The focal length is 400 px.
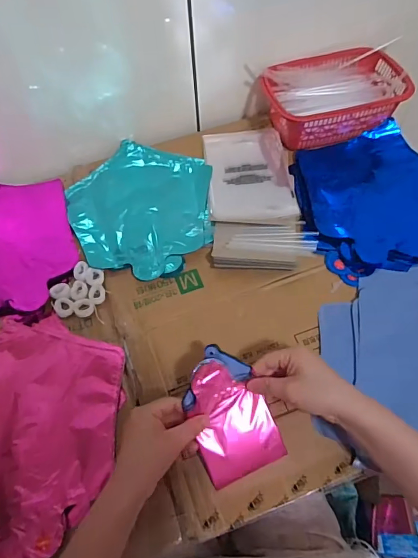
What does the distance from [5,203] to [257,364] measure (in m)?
0.475

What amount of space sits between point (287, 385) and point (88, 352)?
0.247m

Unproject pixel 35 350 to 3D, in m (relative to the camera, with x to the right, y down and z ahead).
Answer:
(-0.218, 0.091, 0.494)

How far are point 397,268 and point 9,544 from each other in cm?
56.4

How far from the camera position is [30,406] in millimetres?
463

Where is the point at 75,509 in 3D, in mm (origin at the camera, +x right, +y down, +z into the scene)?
(-145, 251, 416)

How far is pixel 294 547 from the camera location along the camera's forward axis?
49.8 cm

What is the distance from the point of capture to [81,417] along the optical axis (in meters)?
0.454

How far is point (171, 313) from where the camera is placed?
522mm

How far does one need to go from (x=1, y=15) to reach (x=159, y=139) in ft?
0.905

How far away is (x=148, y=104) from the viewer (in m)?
0.662

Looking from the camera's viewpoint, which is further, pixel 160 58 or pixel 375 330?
pixel 160 58

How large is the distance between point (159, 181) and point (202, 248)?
146 millimetres

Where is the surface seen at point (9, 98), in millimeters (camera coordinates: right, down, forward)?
(-279, -251, 571)

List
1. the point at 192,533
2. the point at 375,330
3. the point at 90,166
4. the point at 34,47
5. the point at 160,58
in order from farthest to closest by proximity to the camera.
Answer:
the point at 90,166, the point at 160,58, the point at 34,47, the point at 375,330, the point at 192,533

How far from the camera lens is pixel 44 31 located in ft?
1.774

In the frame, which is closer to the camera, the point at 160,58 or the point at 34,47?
the point at 34,47

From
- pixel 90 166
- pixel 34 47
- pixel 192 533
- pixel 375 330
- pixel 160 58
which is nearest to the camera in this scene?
pixel 192 533

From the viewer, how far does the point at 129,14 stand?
565 mm

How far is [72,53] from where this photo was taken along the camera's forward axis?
575 millimetres

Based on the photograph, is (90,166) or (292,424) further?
(90,166)

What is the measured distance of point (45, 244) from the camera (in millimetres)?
575

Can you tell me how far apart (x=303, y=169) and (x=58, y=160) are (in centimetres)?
38.9
